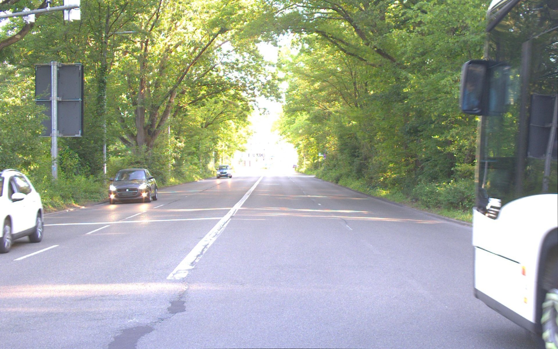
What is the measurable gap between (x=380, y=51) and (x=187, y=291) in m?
33.5

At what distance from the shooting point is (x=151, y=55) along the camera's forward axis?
6446 centimetres

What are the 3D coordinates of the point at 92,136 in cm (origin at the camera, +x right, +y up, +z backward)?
(-883, 164, -4760)

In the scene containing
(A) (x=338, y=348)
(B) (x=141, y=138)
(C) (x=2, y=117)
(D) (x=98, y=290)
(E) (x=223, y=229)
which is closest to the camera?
(A) (x=338, y=348)

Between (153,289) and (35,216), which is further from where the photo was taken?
(35,216)

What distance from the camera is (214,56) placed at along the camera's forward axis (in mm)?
65687

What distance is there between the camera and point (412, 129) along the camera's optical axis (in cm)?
3956

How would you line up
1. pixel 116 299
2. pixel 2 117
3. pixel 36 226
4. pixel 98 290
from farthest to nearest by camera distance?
pixel 2 117, pixel 36 226, pixel 98 290, pixel 116 299

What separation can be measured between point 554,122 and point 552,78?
11.7 inches

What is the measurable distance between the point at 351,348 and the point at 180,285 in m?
4.42

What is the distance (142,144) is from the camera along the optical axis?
68.5m

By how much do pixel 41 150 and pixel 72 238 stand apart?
15.3 metres

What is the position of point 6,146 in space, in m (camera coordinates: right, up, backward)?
(-8.96, 0.81, -32.96)

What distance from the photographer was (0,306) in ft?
35.2

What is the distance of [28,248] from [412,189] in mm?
25482

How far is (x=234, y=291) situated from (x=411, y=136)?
33.5 m

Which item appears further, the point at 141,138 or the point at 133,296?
the point at 141,138

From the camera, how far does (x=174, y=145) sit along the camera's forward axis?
70.7 metres

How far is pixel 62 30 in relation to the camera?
48164 mm

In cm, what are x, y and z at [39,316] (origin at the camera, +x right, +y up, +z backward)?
(-235, -143, -984)

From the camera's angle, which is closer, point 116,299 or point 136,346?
point 136,346

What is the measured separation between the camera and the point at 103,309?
1035 cm

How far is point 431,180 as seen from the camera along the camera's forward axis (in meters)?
37.9
